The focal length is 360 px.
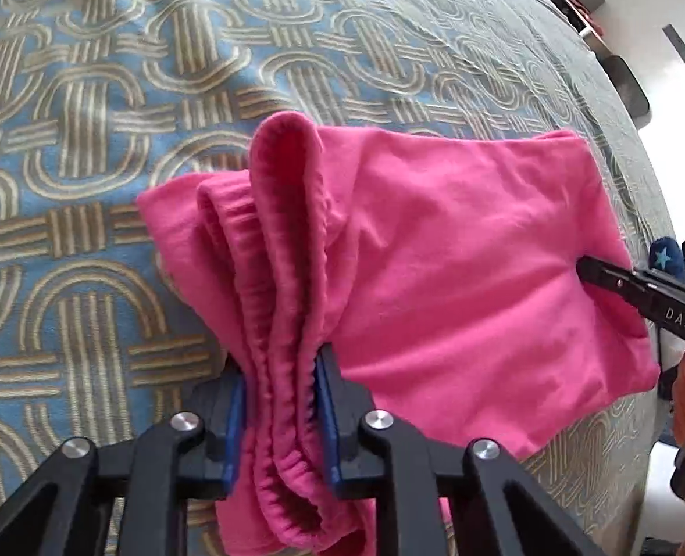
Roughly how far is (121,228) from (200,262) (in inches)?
1.70

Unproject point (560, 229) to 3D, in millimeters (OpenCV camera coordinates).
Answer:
(147, -30, 207)

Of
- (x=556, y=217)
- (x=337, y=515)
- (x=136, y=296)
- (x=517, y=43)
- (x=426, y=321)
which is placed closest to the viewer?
(x=337, y=515)

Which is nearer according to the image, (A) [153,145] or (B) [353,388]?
(B) [353,388]

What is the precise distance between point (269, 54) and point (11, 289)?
165mm

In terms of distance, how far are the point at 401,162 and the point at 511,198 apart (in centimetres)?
7.8

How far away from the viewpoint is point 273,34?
0.17 meters

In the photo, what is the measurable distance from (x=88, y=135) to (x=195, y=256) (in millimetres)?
85

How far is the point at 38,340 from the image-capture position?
92 millimetres

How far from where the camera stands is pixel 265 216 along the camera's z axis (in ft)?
0.33

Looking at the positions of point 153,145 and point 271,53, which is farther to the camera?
point 271,53

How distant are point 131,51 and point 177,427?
0.18 m

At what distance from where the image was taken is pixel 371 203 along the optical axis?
0.15 m

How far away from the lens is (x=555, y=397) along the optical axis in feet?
0.57

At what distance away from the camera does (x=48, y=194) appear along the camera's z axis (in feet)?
0.34

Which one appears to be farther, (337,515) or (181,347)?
(181,347)

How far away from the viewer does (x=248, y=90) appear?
5.90 inches

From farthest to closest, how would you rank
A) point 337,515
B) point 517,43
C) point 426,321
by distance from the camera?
1. point 517,43
2. point 426,321
3. point 337,515

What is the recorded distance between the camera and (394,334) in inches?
5.64

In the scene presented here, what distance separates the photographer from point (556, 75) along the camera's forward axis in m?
0.33

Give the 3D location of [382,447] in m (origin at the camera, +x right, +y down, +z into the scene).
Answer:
(0.011, 0.039, 0.077)

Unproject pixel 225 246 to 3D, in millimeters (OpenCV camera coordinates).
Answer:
(-35, -10, 104)

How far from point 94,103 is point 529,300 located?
0.795ft
